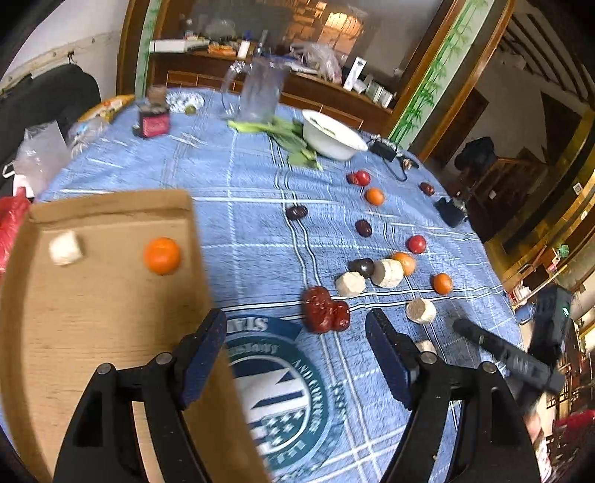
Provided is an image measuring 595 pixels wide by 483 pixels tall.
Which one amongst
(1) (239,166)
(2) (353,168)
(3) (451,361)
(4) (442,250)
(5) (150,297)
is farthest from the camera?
(2) (353,168)

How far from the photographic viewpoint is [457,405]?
0.187m

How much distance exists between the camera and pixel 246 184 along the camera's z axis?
293 millimetres

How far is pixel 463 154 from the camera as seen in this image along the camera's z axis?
92.23 inches

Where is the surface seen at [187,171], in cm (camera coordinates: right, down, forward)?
(-14.5, -10.6, 26.7)

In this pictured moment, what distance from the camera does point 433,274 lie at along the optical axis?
324 mm

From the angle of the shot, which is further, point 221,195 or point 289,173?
point 289,173

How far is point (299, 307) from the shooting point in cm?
21.6

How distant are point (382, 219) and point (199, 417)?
1.202 feet

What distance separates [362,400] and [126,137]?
0.476 metres

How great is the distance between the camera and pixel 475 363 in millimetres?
236

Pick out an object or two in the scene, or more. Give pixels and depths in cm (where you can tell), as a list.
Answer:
- cardboard tray (93, 316)
- glass jug (260, 93)
- white bowl (331, 136): 36.5 cm
- pale chunk (65, 248)
- small jar (153, 123): 27.7 cm

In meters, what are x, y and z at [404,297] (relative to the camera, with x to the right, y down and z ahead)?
(0.140, 0.062, 0.271)

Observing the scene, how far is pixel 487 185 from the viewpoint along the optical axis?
2310 millimetres

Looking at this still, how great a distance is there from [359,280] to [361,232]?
95 millimetres

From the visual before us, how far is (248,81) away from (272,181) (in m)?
0.227

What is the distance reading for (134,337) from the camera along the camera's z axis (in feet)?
0.450

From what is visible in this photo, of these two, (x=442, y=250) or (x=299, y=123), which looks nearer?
(x=442, y=250)
